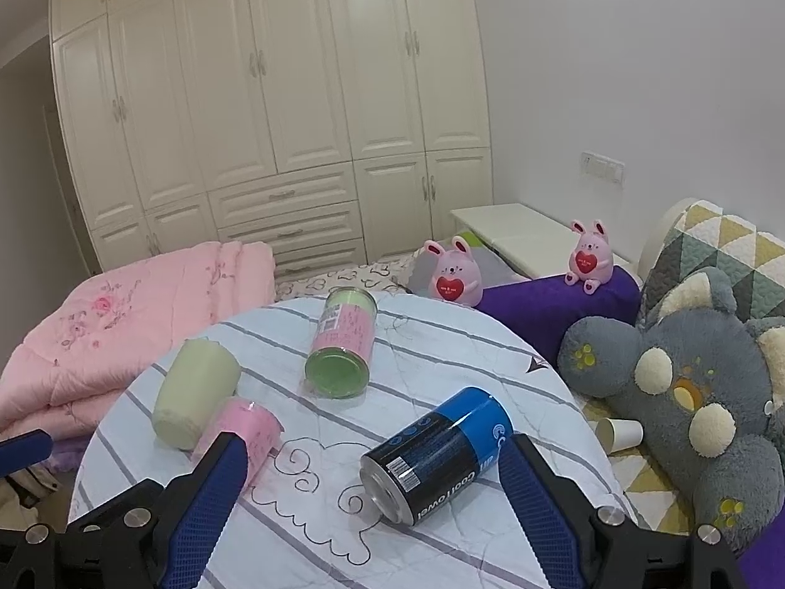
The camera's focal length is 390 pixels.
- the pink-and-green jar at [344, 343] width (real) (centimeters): 6.4
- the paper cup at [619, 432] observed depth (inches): 24.3
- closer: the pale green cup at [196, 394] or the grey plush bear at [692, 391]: pale green cup
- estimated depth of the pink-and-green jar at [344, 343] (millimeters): 384
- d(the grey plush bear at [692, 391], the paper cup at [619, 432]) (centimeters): 16.8
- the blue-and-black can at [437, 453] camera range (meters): 0.261
